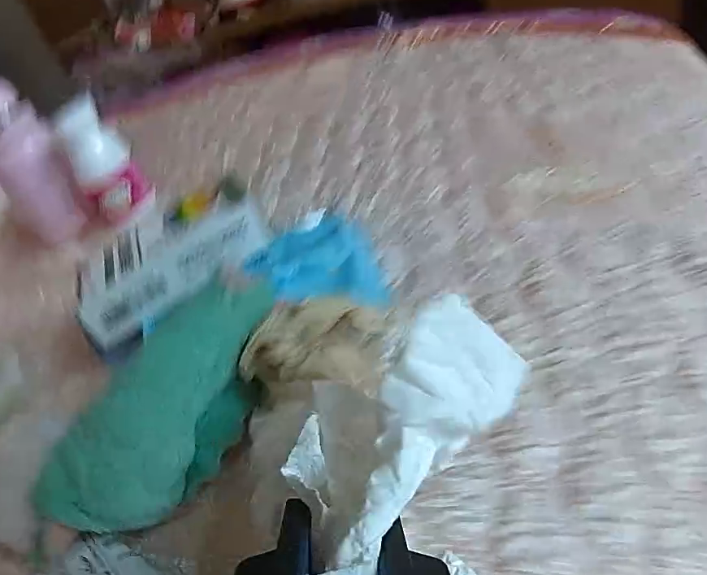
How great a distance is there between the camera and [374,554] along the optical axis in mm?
88

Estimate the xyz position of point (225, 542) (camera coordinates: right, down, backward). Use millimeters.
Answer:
(-47, 92, -163)

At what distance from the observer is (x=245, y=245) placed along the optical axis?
0.794ft

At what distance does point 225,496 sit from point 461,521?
0.091 m

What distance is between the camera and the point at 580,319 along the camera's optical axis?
19.5cm

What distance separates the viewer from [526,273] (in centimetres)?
22.2

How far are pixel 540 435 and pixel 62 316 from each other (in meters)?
0.314

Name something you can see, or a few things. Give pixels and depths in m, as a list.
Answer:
- white box [169, 268]: 0.231 m
- beige rag [318, 340]: 0.176 m
- crumpled white tissue [422, 414]: 0.102 m
- green cloth [163, 414]: 0.156 m
- blue wrapper [320, 259]: 0.226 m

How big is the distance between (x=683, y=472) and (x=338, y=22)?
4.732 feet

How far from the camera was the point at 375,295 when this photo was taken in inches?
8.70

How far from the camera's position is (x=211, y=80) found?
644 millimetres

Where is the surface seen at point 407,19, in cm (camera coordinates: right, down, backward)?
(15.7, -76.8, -127.6)

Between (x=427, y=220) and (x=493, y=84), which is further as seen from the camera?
(x=493, y=84)

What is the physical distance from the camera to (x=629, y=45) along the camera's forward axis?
16.37 inches

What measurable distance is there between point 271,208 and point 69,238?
0.721ft

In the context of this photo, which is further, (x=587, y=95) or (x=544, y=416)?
(x=587, y=95)

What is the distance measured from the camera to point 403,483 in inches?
3.69

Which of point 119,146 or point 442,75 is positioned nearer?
point 119,146
